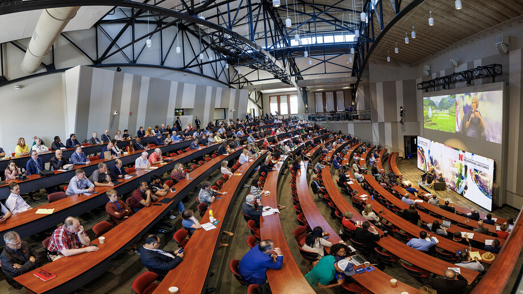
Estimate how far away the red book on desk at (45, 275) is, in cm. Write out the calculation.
Opposite edges: (33, 274), (56, 275)
Actual size ≈ 27.5 cm
Apparent size = √((56 − 33)² + (275 − 274)²) = 23 px
Focal length ≈ 300 px
Distance = focal length × actual size / apparent size = 300 × 27.5 / 23 = 358.7 cm
